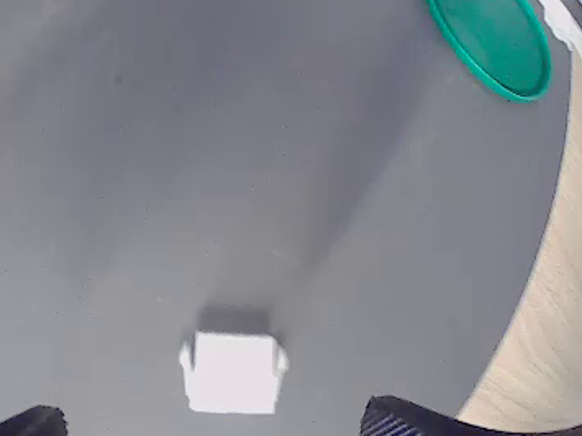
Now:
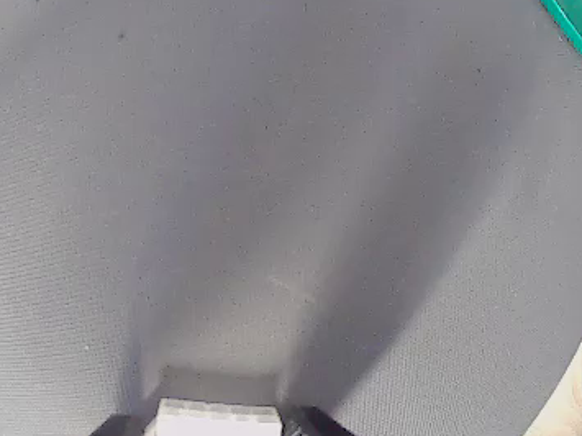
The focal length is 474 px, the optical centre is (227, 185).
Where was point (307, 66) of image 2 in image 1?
[283, 126]
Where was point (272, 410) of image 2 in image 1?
[269, 335]
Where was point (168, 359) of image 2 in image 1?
[205, 304]
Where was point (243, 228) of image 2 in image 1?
[249, 220]
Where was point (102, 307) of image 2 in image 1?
[164, 272]
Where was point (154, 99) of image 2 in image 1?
[195, 147]
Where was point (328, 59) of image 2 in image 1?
[295, 121]
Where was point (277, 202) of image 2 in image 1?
[268, 205]
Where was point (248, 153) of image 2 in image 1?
[250, 177]
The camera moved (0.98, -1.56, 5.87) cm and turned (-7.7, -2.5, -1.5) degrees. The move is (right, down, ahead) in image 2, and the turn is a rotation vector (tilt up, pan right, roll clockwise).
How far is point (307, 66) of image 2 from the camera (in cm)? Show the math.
Match in image 1: (283, 126)
Lens distortion: too large to triangulate
Depth ≈ 8.3 cm
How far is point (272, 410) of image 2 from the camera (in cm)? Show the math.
Match in image 1: (269, 335)
Lens distortion: too large to triangulate
Depth ≈ 7.9 cm
